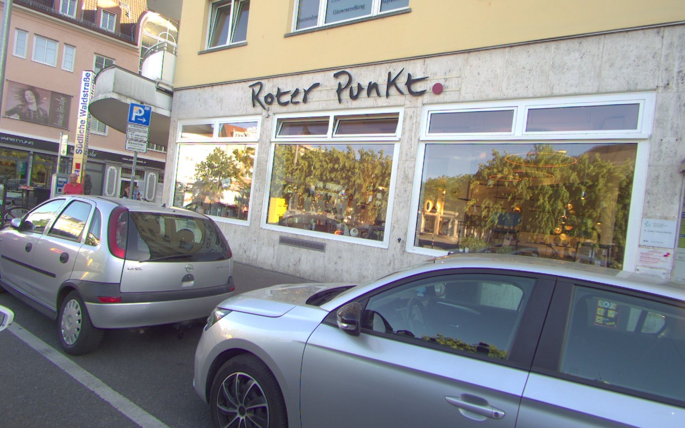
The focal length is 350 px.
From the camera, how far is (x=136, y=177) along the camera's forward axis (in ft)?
83.3

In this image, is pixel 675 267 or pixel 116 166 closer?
pixel 675 267

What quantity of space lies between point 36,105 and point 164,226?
81.9 feet

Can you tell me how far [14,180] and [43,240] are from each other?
30349 mm

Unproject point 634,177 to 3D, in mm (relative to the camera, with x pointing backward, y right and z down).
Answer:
(-5923, 4894, -740)

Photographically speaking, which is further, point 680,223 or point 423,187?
point 423,187

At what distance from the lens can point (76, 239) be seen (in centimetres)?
342

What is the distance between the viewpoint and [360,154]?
14.5 m

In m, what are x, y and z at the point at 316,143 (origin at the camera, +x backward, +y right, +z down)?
(-7.58, -0.60, -1.66)

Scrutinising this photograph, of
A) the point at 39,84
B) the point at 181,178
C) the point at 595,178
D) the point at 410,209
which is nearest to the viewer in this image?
the point at 410,209

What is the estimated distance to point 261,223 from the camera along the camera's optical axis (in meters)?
8.25

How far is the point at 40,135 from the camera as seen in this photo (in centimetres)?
2168

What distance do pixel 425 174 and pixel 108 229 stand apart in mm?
5129

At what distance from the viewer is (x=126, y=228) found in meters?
3.41

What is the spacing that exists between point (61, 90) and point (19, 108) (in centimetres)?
242

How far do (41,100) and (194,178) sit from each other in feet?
61.2

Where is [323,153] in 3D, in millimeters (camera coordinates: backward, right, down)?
(-15277, -893, -2922)

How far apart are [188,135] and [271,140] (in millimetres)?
3642

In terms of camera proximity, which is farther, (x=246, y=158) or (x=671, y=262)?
(x=246, y=158)

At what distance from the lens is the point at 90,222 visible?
346 cm

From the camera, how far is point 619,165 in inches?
300

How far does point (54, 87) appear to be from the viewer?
862 inches

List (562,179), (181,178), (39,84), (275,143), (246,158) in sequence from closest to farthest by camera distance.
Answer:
(275,143), (181,178), (562,179), (246,158), (39,84)
